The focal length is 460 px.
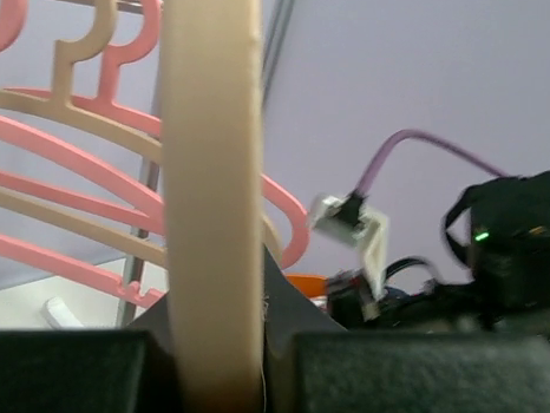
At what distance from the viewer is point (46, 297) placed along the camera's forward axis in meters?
0.764

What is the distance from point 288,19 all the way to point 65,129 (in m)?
0.525

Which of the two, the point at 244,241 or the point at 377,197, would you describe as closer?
the point at 244,241

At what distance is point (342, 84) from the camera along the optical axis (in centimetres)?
92.8

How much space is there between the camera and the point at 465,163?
31.76 inches

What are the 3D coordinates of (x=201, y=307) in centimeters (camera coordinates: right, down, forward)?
(-1.0, 1.3, 6.0)

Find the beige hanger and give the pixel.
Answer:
(210, 143)

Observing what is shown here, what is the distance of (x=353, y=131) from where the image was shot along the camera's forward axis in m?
0.928

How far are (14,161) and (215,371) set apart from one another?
74.4cm

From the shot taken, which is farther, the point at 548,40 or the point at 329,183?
the point at 329,183

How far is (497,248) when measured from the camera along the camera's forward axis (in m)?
0.245

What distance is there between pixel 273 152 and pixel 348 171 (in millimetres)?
197

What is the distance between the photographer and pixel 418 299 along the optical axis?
0.958 ft

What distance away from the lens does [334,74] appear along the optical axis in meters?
0.937

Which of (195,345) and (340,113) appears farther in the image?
(340,113)

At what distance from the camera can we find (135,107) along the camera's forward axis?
81.5 centimetres

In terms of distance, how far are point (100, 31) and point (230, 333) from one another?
341mm

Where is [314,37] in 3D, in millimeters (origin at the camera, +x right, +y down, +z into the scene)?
(81, -352, 951)
